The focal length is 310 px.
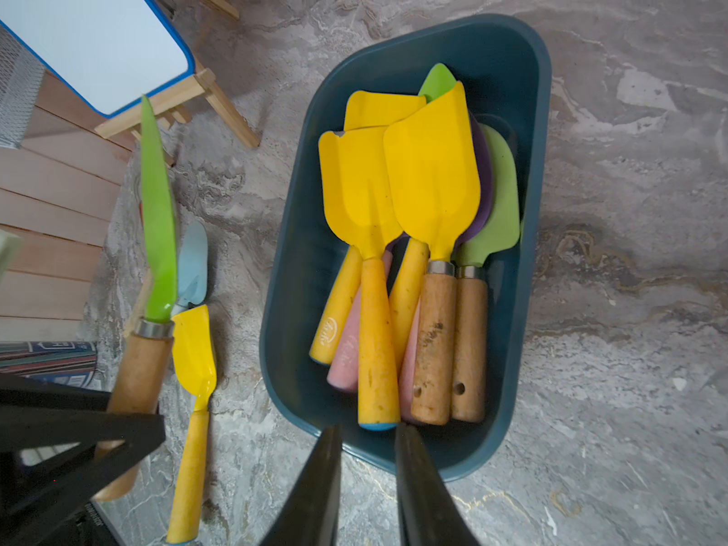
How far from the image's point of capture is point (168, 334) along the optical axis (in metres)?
0.18

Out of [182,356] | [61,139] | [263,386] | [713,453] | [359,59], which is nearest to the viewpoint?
[713,453]

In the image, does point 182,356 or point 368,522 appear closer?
point 368,522

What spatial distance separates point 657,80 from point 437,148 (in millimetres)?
138

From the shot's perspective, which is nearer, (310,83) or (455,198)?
(455,198)

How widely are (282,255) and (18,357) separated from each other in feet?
1.46

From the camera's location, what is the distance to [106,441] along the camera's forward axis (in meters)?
0.15

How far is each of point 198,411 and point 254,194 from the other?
22.3cm

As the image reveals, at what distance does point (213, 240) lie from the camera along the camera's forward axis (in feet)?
1.24

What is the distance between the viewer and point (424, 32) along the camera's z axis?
19.2 centimetres

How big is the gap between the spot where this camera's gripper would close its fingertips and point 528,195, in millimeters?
125

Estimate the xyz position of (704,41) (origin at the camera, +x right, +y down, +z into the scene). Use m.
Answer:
(0.201, -0.127, 0.173)

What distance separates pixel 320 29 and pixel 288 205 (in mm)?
244

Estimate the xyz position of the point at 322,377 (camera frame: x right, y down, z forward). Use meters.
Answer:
(-0.032, 0.074, 0.235)

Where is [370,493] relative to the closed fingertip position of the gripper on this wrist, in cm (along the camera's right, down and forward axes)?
(0.2, 10.3, 13.3)

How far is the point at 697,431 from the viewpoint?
151mm

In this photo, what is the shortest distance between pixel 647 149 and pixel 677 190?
2.9 centimetres

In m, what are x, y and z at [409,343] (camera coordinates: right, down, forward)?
(0.030, 0.044, 0.205)

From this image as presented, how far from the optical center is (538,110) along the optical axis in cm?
15.1

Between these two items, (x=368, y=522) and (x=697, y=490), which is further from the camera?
(x=368, y=522)

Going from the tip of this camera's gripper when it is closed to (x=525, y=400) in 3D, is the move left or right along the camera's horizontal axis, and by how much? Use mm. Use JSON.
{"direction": "right", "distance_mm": 98}

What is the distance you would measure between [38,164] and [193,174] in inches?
12.65

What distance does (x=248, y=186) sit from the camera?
361 mm

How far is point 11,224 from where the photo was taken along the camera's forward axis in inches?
19.86

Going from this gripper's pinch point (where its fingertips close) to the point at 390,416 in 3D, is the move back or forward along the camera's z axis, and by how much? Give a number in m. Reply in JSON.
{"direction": "forward", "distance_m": 0.080}

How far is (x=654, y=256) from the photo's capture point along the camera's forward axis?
16.9 cm

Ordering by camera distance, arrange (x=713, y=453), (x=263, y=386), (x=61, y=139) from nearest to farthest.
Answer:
(x=713, y=453)
(x=263, y=386)
(x=61, y=139)
